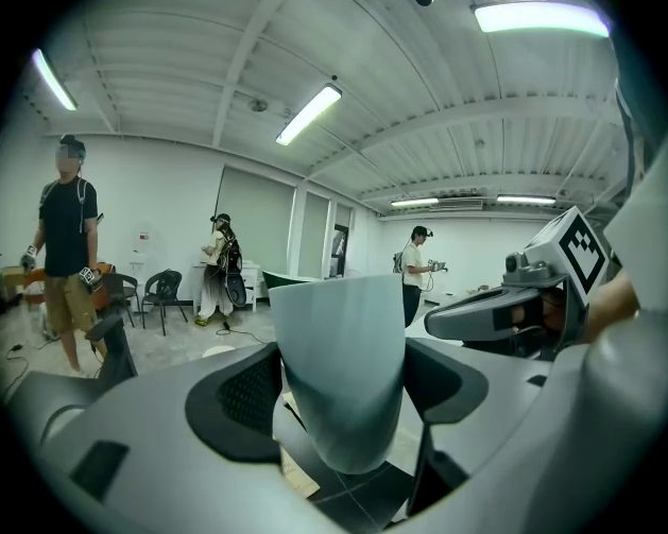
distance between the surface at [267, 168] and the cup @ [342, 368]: 3.63 metres.
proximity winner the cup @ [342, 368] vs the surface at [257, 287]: The cup @ [342, 368].
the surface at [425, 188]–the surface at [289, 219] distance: 2.96 metres.
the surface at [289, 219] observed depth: 3.36 metres.
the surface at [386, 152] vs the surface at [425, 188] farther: The surface at [425, 188].
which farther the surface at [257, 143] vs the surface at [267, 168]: The surface at [267, 168].
